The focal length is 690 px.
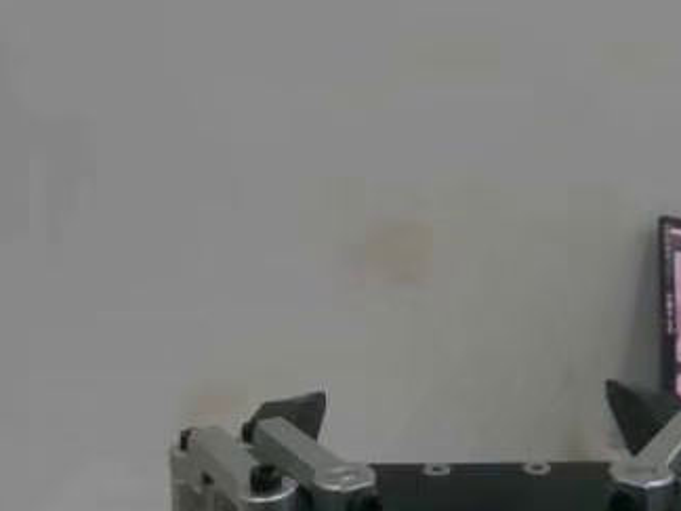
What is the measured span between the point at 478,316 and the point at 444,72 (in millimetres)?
260

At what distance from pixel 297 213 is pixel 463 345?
220 mm

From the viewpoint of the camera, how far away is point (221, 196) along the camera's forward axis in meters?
0.703

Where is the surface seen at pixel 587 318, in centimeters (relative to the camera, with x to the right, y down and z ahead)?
(27.1, 6.9, 73.3)

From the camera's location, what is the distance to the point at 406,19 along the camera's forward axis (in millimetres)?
715

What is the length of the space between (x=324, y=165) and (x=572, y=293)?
11.79 inches

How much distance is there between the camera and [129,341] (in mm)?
699

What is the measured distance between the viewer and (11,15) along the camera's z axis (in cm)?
68.7

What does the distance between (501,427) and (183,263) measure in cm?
36.7

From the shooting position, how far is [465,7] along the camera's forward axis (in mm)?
720

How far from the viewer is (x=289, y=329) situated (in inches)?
27.92

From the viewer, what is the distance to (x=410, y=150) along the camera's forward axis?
0.717 metres

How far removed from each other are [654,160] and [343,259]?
1.203 ft

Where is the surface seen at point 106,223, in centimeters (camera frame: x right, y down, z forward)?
(-22.0, -3.1, 69.6)

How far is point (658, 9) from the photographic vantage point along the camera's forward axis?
2.423 ft

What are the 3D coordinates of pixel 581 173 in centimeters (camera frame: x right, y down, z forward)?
(26.5, -9.0, 73.2)

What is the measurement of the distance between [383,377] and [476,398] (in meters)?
0.102

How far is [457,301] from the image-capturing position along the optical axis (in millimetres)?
722
